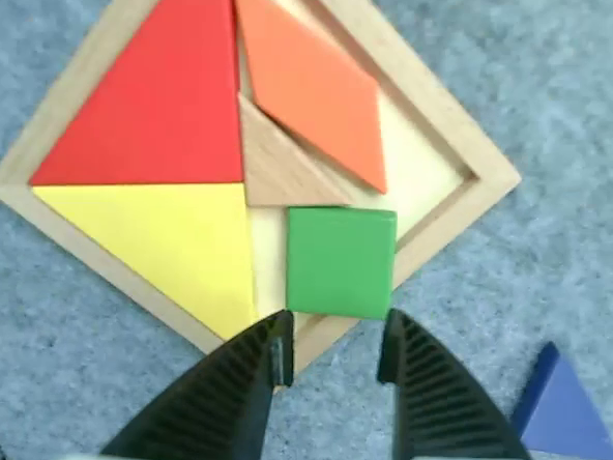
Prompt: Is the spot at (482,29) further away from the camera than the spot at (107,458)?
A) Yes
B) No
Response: A)

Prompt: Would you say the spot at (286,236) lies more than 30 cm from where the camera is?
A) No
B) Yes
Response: A)

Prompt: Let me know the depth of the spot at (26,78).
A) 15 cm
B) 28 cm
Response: A)

